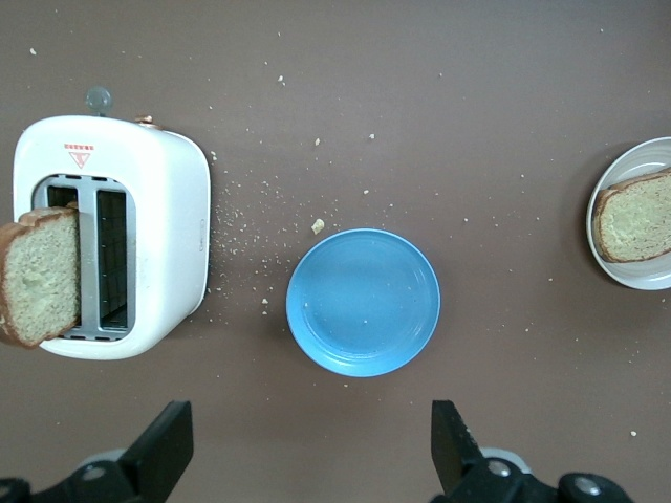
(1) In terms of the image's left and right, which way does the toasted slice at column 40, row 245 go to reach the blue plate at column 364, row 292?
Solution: Right.
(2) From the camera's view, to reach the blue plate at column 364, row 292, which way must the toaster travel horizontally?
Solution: Right.
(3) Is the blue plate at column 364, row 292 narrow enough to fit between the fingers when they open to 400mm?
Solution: Yep.
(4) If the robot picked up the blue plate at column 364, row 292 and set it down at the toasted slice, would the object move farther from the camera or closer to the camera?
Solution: Closer.
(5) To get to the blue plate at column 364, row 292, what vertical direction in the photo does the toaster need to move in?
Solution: Down.
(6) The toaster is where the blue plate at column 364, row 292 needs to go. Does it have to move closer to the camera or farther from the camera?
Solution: Closer.
